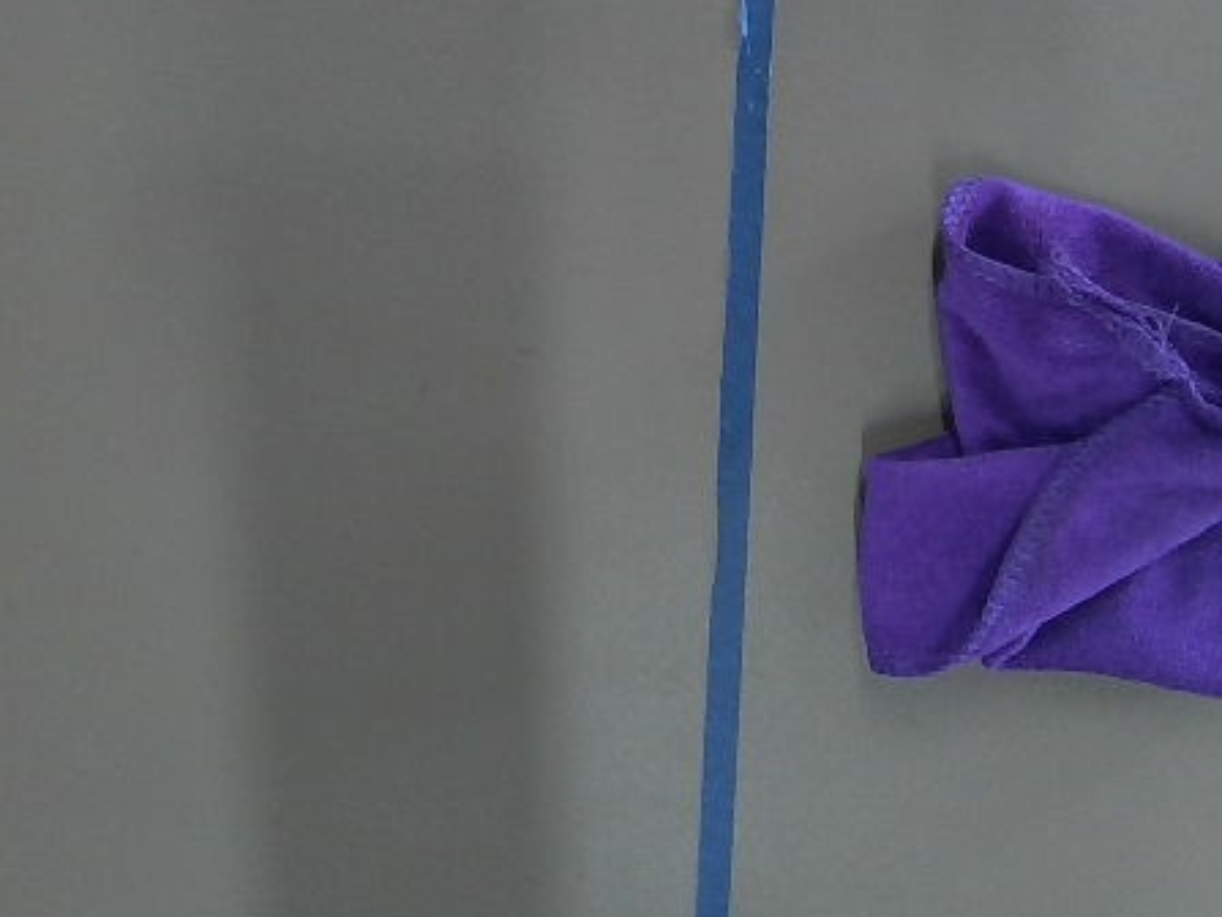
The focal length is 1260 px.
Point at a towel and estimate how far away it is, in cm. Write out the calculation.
Pixel: (1122, 511)
Edges: (1069, 670), (1159, 234)
Apparent size = √((1159 − 1069)² + (670 − 234)²) = 445 px
Physical size ≈ 12.3 cm
Distance from the camera = focal length × physical size / apparent size = 1260 × 12.3 / 445 = 34.8 cm
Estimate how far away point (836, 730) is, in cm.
37.4
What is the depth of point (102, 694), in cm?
37.9
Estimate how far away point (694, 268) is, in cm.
36.9
